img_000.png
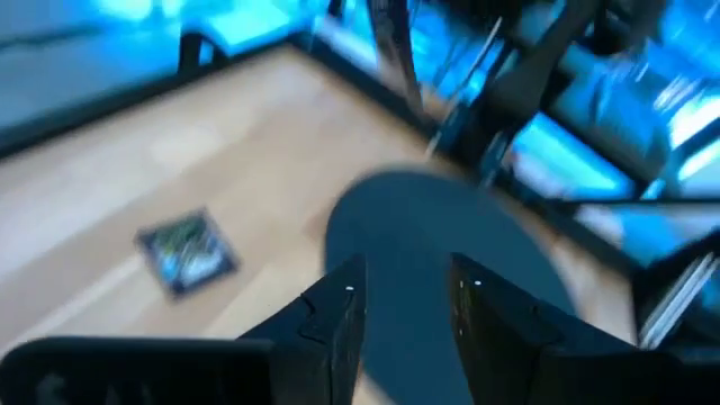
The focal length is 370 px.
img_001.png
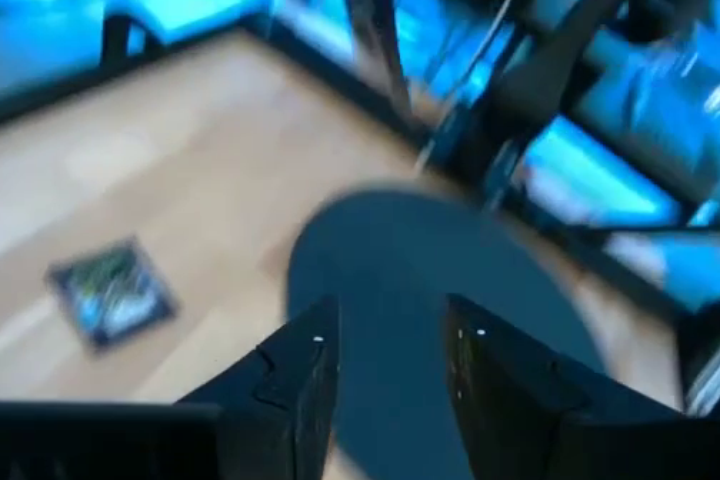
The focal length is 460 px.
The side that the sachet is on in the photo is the left.
